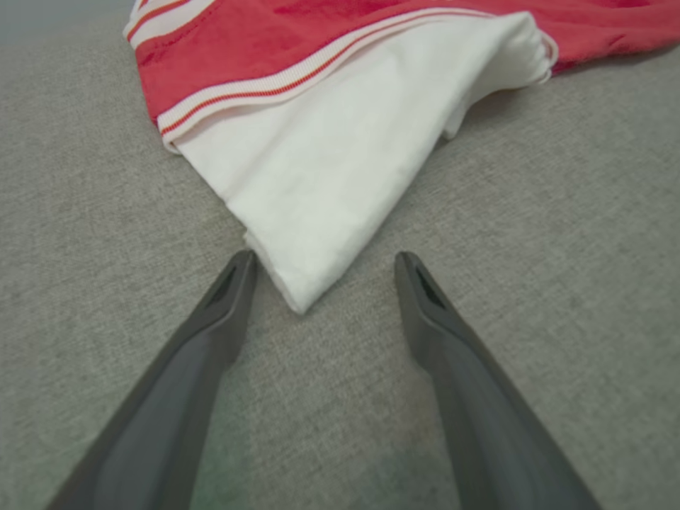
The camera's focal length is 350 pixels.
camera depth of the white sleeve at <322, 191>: 10.2 cm.
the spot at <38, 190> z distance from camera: 11.8 cm.
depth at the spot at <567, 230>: 11.6 cm.
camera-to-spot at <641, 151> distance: 13.7 cm.
